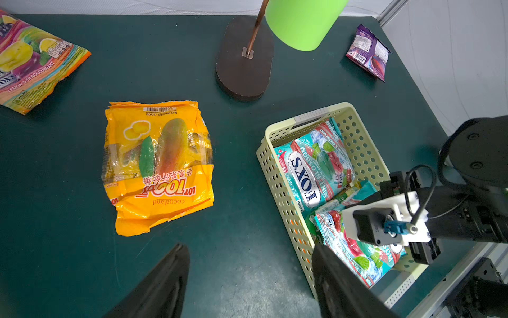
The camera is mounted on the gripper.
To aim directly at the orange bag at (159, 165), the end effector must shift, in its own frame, down.
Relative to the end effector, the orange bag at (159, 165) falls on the left.
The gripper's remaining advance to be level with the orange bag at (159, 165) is 160 mm.
